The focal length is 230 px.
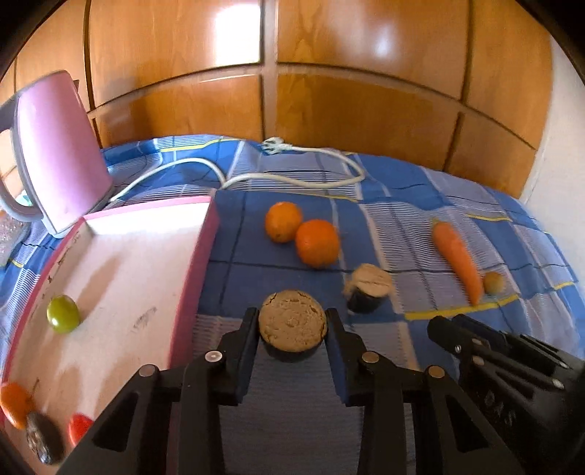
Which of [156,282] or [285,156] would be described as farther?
[285,156]

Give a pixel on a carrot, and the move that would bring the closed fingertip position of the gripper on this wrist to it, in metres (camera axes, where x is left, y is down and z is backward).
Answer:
(456,259), offset (-0.166, -0.029, -0.049)

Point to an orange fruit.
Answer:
(14, 404)

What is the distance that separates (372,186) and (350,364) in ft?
0.829

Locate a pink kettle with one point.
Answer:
(59, 145)

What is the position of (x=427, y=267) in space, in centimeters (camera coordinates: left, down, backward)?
(-13.3, 1.3, -18.8)

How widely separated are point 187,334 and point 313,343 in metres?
0.077

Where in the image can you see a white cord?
(291, 180)

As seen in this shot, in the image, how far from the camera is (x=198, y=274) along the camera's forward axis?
0.147 m

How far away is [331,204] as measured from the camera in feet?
0.806

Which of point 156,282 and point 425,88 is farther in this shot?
point 425,88

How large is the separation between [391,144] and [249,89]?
27.7 cm

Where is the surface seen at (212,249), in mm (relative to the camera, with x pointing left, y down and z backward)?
(69, -4, -193)

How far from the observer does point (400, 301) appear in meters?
0.162

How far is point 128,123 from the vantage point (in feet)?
0.995

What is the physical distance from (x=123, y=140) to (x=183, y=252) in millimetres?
375

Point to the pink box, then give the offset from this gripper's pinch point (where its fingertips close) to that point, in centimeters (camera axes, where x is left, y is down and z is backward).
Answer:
(205,263), offset (6.6, -2.7, -3.5)

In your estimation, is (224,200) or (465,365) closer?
(465,365)

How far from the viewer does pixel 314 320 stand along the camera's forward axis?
0.104 m

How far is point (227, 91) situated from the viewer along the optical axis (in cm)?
29.6

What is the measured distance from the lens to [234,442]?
8.7 centimetres

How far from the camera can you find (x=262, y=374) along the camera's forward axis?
0.396ft

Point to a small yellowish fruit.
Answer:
(493, 282)
